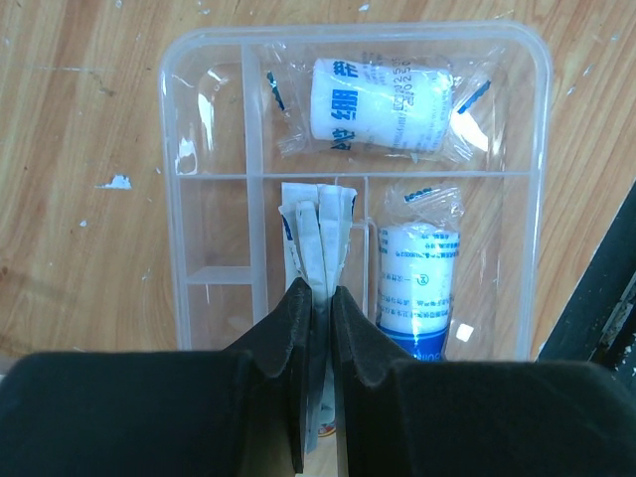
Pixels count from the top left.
Checking pixel (341, 219) against pixel (567, 56), the one with less depth is pixel (341, 219).
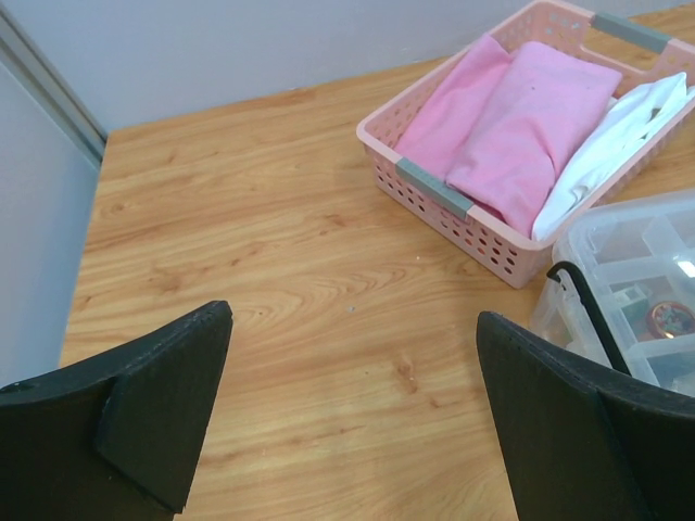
Checking pixel (255, 388) against pixel (227, 22), the one with less depth is pixel (255, 388).
